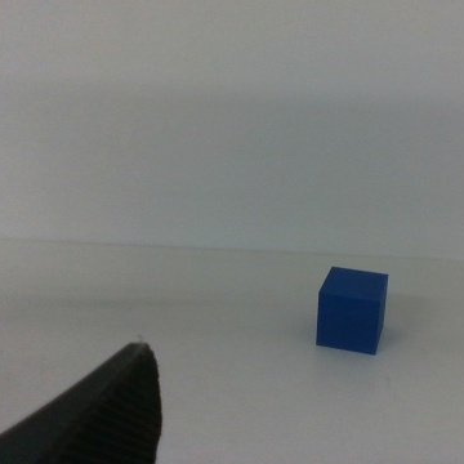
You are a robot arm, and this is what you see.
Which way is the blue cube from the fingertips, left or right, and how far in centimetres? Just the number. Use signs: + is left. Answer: -3.1
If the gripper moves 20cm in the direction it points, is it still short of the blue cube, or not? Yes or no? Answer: yes
